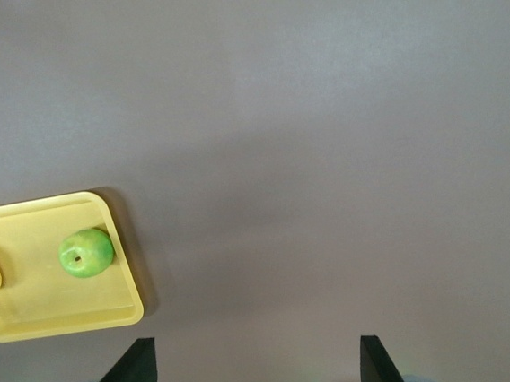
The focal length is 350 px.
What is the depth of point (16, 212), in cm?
60.1
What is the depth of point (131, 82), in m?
0.538
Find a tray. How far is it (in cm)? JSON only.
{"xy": [46, 309], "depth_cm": 67.8}
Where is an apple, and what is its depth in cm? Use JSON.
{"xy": [85, 253], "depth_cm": 56.2}
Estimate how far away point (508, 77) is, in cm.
51.9
